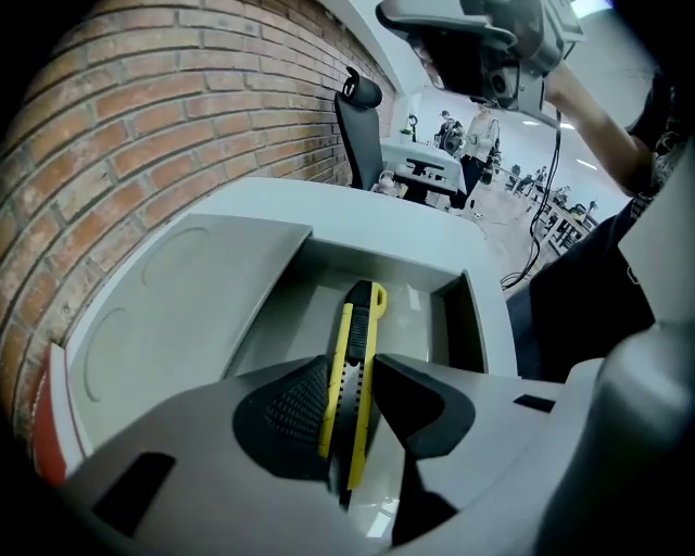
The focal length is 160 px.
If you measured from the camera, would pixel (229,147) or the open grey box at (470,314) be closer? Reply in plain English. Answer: It's the open grey box at (470,314).
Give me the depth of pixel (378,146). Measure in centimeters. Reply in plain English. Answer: Roughly 81.9 cm from the viewpoint.
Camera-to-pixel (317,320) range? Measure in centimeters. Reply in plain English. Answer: Approximately 14.2 cm.
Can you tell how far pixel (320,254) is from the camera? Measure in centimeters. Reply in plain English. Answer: The camera is 15.7 cm from pixel (320,254).
